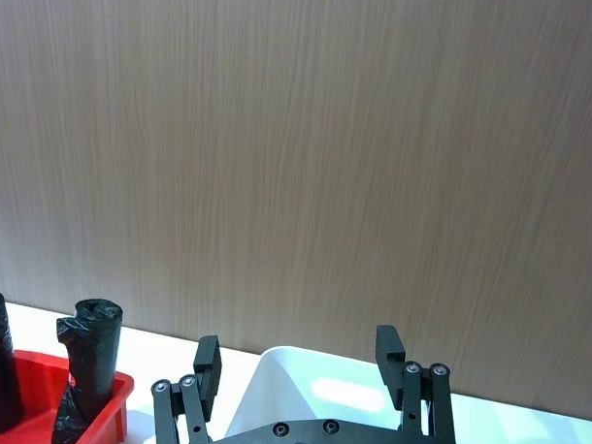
Query: I'd like to know the distance between the spot at (197, 54) and the spot at (117, 91). (Unit: metres) No need to be exact. Tell me briefly.
Result: Looks like 0.12 metres.
Query: how far apart the spot at (170, 24) and the spot at (407, 114)
(Unit: metres) No need to be exact. Answer in a sentence.
Result: That's roughly 0.30 metres.
Query: Report the depth value at the spot at (170, 24). (Unit: metres) No need to be exact. Tell me briefly.
Result: About 0.44 metres.
Query: From where this photo was taken, how far away is the spot at (381, 63)? (Unit: metres) No need to be exact. Answer in a sentence.
Result: I'd say 0.42 metres.
Query: From the spot at (467, 157), how far is the spot at (381, 63)? (Unit: metres) No need to be exact. Tell me briefly.
Result: About 0.14 metres, straight-line.
Query: Looking at this photo, what's the depth of the spot at (467, 157)? (Unit: metres) No need to be exact. Answer in a sentence.
Result: It's roughly 0.44 metres from the lens.
Query: For this image, determine the depth of the spot at (197, 54). (Unit: metres) No need to be exact. Tell me briefly.
Result: Estimated at 0.45 metres.
